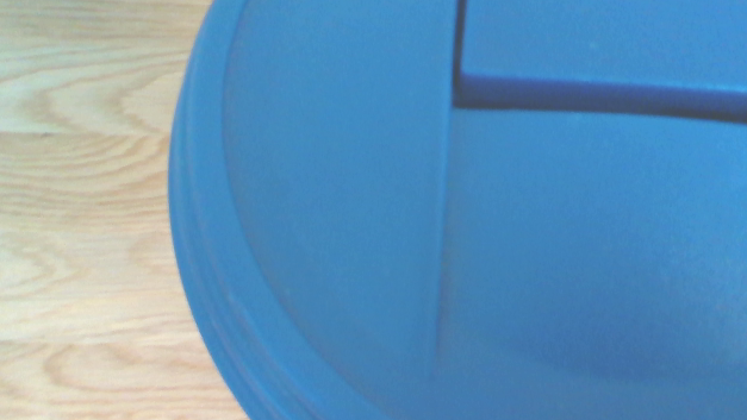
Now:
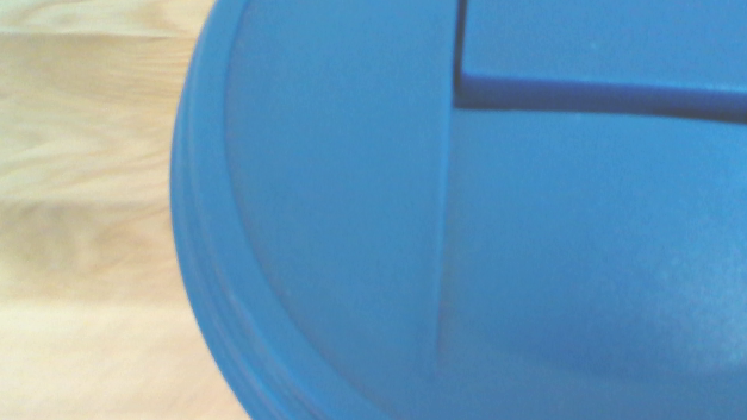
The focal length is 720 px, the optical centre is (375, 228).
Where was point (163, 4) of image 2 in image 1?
[65, 88]
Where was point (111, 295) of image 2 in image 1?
out of view
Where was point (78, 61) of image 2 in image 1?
out of view
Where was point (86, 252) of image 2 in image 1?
out of view
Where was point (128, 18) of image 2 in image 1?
[22, 106]
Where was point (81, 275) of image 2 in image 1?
out of view
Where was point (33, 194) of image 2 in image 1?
out of view
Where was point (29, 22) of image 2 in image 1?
out of view
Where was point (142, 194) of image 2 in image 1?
[22, 325]
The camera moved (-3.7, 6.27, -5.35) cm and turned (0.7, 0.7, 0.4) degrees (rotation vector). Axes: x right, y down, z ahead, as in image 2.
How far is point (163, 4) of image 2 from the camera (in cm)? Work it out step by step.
Same point in image 1: (65, 88)
Lens distortion: small
With the camera's turn undone = (65, 88) rotated by (-0.7, -0.7, -0.4) degrees = (54, 99)
Disparity in x = 54 − 163 = -109 px
Pixels from centre = 54 − 375 = -321 px
Depth = (focal length × move right − pixels from centre × move ahead) ÷ disparity = (720 × (-3.7) − (-321) × (-5.35)) ÷ (-109) = (-2664 − 1717.35) ÷ (-109) = -4381.35 ÷ (-109) = 40.2 cm
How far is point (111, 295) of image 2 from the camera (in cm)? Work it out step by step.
Same point in image 1: out of view, so can't triangulate
Depth ≈ 33.7 cm
